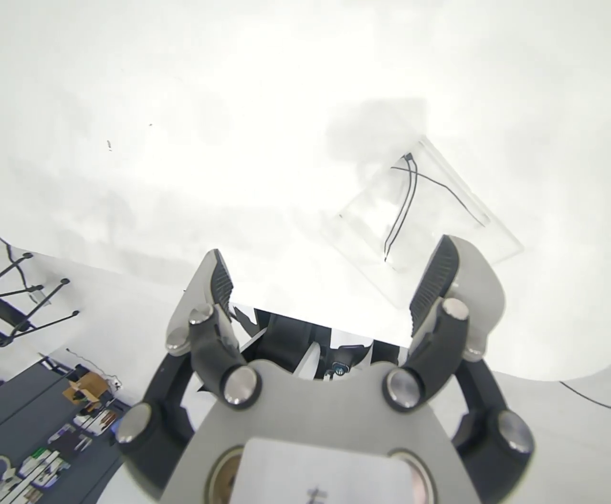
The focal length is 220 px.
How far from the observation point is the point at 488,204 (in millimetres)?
156

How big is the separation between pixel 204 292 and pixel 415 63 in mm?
176

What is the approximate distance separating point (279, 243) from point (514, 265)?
0.688 feet

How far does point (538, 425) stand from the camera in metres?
1.128

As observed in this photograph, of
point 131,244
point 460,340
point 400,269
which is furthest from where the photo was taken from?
point 131,244

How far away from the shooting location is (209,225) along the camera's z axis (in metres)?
0.252

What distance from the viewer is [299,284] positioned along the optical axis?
25.0 cm

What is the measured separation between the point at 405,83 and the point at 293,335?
2.512 feet

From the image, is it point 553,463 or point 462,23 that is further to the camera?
point 553,463

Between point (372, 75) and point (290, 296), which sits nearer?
point (372, 75)

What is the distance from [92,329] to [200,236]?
3.548 m

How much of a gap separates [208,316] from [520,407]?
5.692 feet

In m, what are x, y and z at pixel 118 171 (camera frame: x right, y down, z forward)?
(-0.247, -0.077, 0.256)

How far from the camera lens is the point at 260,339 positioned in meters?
0.767

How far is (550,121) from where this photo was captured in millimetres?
127

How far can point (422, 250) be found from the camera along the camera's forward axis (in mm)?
187

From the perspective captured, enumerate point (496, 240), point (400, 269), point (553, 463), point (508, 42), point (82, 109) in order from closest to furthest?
point (508, 42)
point (496, 240)
point (400, 269)
point (82, 109)
point (553, 463)

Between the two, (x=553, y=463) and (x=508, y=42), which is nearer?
(x=508, y=42)

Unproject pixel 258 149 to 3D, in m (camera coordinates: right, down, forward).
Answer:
(-0.059, -0.078, 0.190)

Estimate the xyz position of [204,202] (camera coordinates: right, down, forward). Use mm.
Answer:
(-134, -37, 238)

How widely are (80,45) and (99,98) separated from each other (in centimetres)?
4.3

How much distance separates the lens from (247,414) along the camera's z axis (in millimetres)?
54

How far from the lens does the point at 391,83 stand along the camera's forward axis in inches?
5.57
